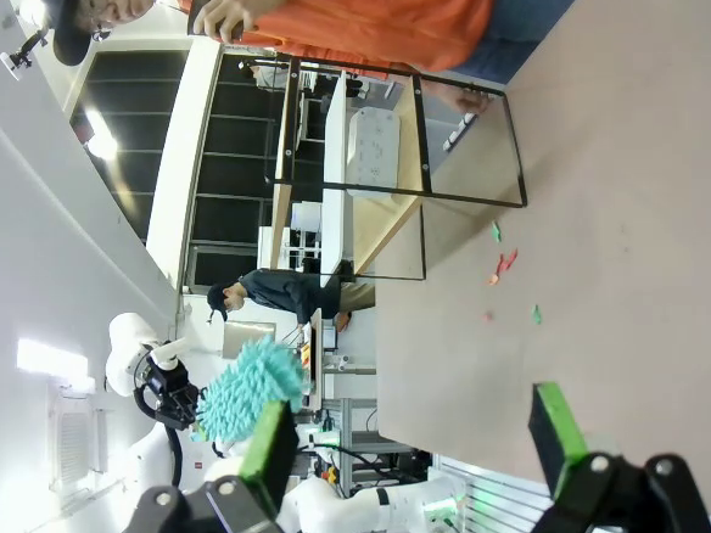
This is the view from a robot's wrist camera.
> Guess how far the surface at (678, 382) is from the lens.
30.8 centimeters
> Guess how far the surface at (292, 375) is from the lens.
49.3 centimeters
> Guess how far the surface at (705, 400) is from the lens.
27.5 centimeters
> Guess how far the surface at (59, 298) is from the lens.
260.5 centimeters
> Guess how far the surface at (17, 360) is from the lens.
203.3 centimeters
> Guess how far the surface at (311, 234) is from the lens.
475.2 centimeters
